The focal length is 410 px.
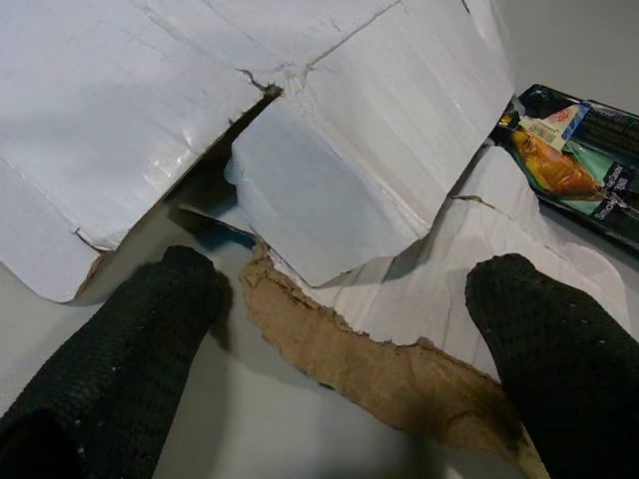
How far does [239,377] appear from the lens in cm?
9.2

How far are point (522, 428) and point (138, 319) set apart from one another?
8.0cm

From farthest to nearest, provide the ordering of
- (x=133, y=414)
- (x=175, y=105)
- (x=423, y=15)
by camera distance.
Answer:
(x=423, y=15), (x=175, y=105), (x=133, y=414)

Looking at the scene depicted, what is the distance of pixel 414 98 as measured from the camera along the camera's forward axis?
11.2 cm

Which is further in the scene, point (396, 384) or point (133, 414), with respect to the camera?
point (396, 384)

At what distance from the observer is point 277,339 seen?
9.2 cm

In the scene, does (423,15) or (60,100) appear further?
(423,15)

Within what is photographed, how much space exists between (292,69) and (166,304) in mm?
56

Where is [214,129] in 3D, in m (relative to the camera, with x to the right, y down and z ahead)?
(-0.021, -0.022, 0.081)

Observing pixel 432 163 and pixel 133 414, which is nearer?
pixel 133 414

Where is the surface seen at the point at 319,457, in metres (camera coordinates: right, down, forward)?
(0.000, 0.048, 0.086)

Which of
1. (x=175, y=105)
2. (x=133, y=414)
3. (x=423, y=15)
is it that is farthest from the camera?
(x=423, y=15)

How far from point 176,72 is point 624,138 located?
0.171m

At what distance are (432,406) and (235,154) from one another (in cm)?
7.0

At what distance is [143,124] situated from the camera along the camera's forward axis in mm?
82

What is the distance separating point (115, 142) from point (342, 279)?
0.190ft

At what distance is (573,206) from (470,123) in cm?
5.5

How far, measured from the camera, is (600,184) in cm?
15.0

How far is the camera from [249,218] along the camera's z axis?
0.091 m

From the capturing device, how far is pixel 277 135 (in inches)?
3.23

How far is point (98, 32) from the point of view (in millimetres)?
88

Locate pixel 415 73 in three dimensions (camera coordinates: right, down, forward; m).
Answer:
(0.028, -0.047, 0.115)

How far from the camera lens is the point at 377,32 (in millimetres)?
109
